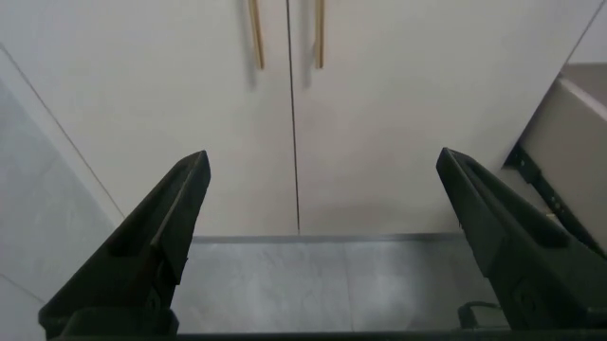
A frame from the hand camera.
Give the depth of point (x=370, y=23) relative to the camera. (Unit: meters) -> about 0.409 m
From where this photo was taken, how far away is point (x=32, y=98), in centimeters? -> about 49.0 cm
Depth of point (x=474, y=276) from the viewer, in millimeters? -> about 791 mm
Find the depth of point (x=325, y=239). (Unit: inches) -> about 33.8 in
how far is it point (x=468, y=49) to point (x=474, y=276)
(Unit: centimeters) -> about 60.5 cm
